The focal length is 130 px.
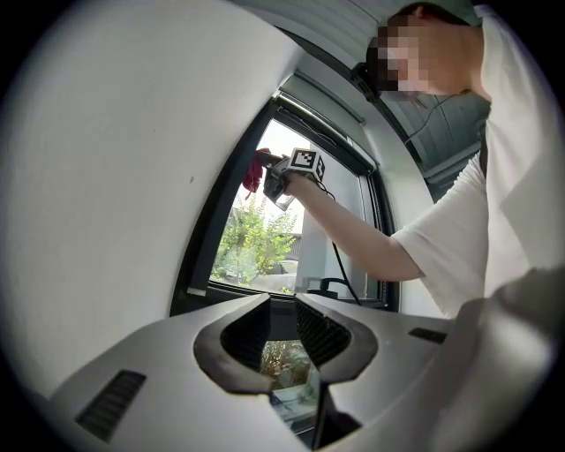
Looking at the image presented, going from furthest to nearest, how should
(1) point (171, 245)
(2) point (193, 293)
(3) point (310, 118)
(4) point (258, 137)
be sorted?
(3) point (310, 118) > (4) point (258, 137) > (2) point (193, 293) > (1) point (171, 245)

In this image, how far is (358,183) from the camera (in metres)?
0.768

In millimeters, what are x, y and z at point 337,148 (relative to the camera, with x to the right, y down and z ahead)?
(300, -420, 612)

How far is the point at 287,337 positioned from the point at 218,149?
381 mm

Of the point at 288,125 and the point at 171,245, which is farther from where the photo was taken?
the point at 288,125

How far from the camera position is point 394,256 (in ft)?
0.723

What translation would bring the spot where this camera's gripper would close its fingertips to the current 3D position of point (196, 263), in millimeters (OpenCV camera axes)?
(-155, 8, 95)

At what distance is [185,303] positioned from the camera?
0.601ft

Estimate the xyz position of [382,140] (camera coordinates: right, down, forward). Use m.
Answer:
(0.732, -0.629, 0.717)

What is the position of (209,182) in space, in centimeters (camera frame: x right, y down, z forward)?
(-11.4, -7.3, 19.2)

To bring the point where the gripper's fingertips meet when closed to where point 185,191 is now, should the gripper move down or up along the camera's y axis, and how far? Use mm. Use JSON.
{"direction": "up", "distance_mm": 91}

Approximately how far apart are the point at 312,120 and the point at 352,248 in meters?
0.624

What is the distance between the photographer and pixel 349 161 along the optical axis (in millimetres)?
674

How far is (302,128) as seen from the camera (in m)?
0.559

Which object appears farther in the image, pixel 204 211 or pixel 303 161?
pixel 303 161

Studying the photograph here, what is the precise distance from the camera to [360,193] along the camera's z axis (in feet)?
2.411

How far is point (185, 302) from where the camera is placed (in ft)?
0.601

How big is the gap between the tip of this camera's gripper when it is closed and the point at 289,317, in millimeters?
210

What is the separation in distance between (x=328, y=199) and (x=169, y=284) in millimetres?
311

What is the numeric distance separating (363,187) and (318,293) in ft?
2.279

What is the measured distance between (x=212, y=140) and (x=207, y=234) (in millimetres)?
161

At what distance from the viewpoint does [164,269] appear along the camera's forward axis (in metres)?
0.111

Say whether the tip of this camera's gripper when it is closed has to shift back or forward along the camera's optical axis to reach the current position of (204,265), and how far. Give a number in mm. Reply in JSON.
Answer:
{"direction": "forward", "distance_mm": 101}

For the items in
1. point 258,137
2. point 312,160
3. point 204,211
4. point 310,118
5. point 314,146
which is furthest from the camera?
point 314,146

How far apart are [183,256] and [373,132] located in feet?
4.444

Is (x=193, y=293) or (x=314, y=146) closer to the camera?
(x=193, y=293)

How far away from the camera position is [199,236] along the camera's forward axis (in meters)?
0.217
